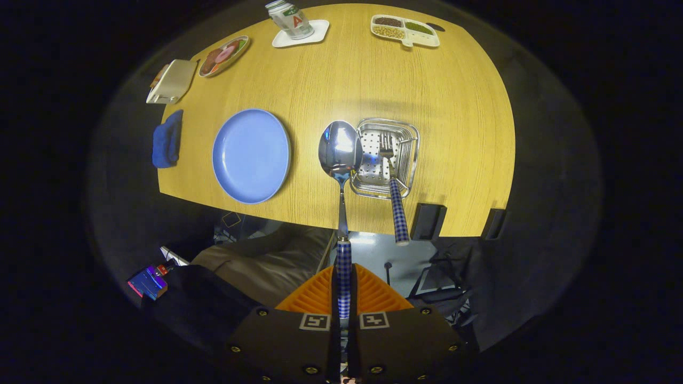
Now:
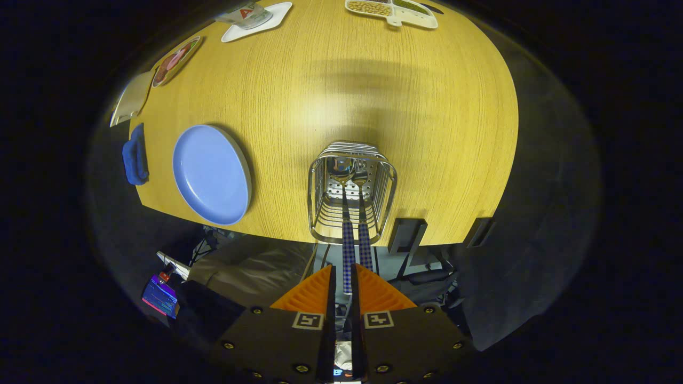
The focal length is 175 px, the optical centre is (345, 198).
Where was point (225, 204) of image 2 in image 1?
[257, 184]
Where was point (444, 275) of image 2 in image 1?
[457, 294]
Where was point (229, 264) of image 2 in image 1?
[244, 256]
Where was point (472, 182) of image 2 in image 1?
[481, 170]
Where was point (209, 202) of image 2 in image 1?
[240, 184]
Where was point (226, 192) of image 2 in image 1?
[261, 173]
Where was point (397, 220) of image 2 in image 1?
[419, 204]
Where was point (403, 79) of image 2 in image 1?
[417, 88]
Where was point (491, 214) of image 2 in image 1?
[503, 206]
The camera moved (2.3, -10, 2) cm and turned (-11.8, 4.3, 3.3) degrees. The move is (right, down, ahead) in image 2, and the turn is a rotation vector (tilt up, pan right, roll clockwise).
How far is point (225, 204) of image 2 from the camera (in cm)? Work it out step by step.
In image 1: (257, 184)
Lens distortion: too large to triangulate
Estimated depth ~ 28.4 cm
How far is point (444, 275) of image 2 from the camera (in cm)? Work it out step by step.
In image 1: (457, 294)
Lens distortion: too large to triangulate
Estimated depth ~ 77.7 cm
